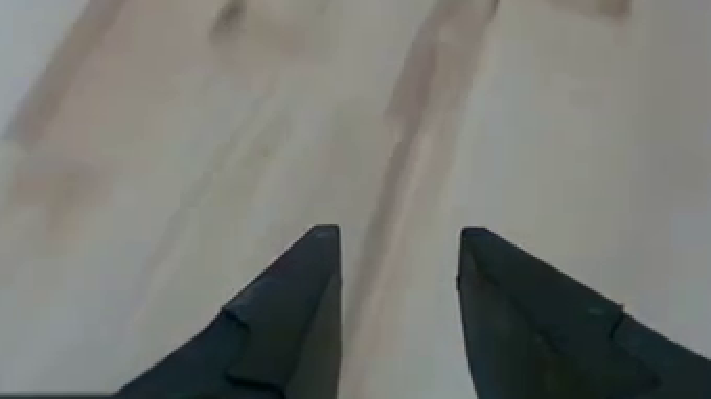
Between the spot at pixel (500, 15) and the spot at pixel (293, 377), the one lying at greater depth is the spot at pixel (500, 15).
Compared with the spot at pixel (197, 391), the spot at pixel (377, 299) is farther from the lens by 5.1 inches.
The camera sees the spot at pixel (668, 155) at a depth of 8.3 inches.
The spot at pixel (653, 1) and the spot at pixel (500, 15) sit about 2.2 inches from each other.
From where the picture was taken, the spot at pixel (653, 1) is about 9.1 inches away.
